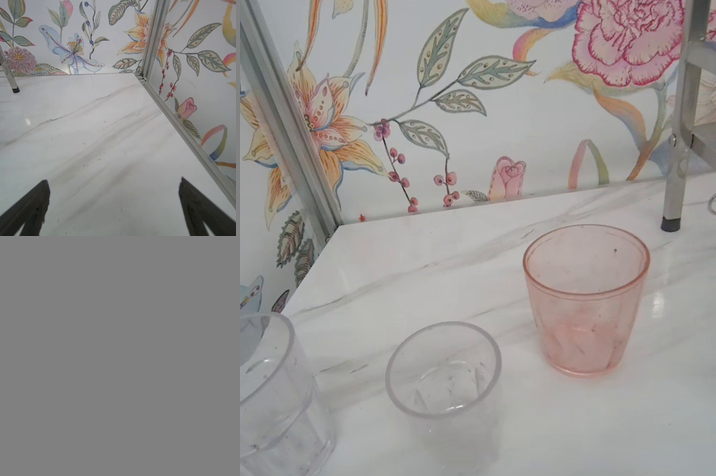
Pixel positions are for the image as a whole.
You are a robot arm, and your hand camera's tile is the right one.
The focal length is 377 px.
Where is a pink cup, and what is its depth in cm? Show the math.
Location: (585, 300)
Endpoints: (526, 283), (637, 313)
Size in pixels = sqrt((637 - 526)**2 + (313 - 283)**2) = 115 px
Physical size ~ 6.8 cm
Distance from the camera = focal length * physical size / size in pixels = 377 * 6.8 / 115 = 22.3 cm
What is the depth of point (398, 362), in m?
0.22
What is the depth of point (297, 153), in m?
0.52
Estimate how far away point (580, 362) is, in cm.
25.5
